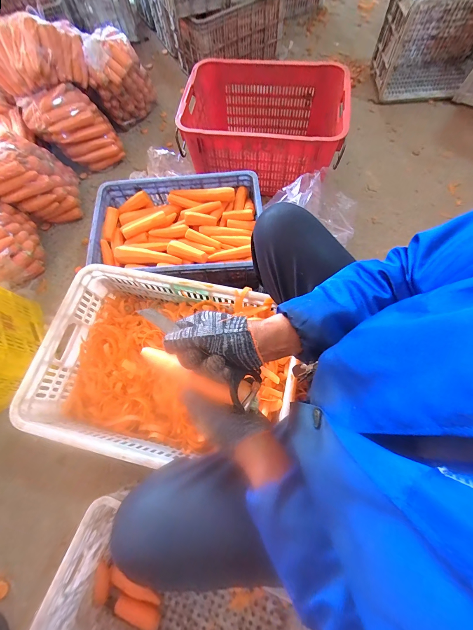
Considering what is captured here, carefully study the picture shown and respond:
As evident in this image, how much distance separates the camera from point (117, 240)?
87.1 cm

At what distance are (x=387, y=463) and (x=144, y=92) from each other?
5.998ft

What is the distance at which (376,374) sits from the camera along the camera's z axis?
23.6 centimetres

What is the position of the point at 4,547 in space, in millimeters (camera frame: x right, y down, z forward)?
(-680, 681, 770)

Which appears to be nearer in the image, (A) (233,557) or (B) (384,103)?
(A) (233,557)

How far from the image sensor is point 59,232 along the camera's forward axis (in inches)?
46.72

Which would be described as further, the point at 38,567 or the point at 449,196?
the point at 449,196

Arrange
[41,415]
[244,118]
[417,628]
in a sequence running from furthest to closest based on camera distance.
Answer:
[244,118] > [41,415] > [417,628]

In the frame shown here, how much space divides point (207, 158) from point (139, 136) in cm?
66.1

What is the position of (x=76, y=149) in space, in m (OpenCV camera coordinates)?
(-0.739, -0.762, 1.211)

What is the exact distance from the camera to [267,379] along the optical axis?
635 mm

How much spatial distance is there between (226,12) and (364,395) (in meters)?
2.039

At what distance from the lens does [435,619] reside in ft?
0.517

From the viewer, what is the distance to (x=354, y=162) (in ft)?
4.105

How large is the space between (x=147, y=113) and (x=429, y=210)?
1.532 meters

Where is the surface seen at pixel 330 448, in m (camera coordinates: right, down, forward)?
(0.086, 0.122, 0.239)

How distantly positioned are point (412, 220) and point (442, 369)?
1.215m

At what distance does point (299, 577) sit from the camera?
27.2 cm

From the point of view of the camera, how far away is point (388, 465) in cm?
19.2

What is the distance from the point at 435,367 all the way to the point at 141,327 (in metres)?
0.707

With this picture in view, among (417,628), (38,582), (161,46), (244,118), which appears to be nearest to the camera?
(417,628)

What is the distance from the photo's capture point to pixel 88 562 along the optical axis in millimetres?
598

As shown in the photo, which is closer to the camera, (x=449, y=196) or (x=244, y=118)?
(x=449, y=196)
